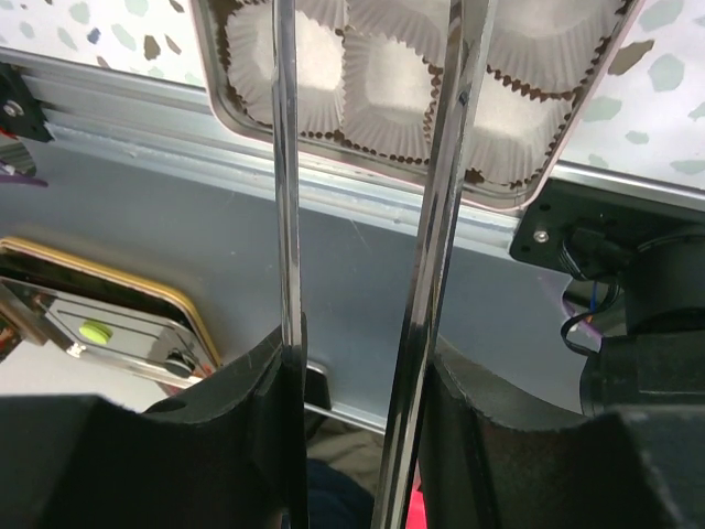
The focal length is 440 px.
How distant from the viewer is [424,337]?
10.4 cm

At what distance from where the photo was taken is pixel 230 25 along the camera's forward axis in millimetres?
223

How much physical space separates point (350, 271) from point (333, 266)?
18 millimetres

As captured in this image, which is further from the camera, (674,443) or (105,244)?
(105,244)

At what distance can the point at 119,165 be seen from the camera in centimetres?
39.6

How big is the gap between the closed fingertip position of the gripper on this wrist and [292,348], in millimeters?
45

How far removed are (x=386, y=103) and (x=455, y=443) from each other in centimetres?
21.0

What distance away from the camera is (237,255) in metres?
0.444

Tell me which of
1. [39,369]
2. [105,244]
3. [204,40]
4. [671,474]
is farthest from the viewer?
[39,369]

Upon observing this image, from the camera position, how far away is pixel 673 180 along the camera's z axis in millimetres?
243

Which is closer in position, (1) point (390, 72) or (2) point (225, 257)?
(1) point (390, 72)

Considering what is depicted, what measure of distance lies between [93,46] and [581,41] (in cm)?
31.7

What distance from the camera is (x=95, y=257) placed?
0.557 meters

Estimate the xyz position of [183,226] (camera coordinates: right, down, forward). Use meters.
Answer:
(-0.180, -0.045, 0.437)

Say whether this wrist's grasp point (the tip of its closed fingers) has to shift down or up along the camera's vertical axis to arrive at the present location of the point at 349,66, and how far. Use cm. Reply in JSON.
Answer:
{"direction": "up", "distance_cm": 12.3}

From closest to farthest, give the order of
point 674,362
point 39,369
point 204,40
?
point 674,362, point 204,40, point 39,369

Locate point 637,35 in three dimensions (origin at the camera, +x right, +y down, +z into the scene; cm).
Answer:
(12.7, -10.9, 19.7)

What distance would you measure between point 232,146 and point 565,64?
9.31 inches

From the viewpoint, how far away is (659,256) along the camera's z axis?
0.248 meters

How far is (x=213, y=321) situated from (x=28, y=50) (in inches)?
13.93

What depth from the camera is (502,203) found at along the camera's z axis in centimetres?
23.6

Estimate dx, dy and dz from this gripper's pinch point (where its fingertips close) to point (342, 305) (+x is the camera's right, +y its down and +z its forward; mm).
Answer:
(-19, 18, 304)

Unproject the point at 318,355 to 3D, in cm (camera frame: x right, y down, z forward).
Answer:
(-5.5, 10.9, 56.2)

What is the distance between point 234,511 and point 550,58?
0.215 meters

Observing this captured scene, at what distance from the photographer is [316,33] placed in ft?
0.743

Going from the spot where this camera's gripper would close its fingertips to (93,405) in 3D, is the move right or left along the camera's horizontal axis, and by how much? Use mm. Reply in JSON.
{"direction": "left", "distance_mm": 20}
